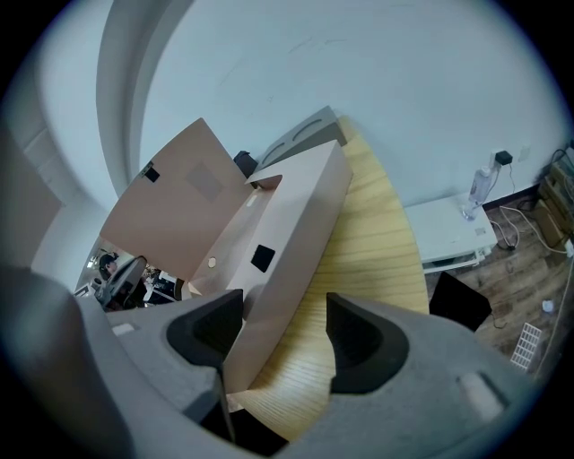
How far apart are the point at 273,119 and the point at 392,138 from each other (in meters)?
0.372

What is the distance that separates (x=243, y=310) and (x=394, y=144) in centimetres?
54.6

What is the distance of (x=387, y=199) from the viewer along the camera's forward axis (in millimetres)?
127

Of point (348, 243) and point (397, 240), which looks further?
point (348, 243)

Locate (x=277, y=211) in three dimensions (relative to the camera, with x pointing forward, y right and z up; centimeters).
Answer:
(12.2, -0.8, 1.5)

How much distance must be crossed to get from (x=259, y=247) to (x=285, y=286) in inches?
1.51

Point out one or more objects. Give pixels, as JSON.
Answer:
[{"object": "cover", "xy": [183, 197]}]

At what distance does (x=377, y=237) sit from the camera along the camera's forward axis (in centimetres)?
11.7

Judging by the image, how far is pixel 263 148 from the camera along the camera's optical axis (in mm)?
445

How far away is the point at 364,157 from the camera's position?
0.179 m

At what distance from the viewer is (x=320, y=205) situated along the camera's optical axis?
11.6 centimetres

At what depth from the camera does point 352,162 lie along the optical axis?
0.191 metres

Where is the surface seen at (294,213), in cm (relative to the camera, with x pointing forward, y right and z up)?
(11.0, 0.7, 1.2)

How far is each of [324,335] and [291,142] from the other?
1.108 ft

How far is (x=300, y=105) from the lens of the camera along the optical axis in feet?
1.009

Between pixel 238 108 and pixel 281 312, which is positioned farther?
pixel 238 108

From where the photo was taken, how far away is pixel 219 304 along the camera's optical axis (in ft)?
0.206
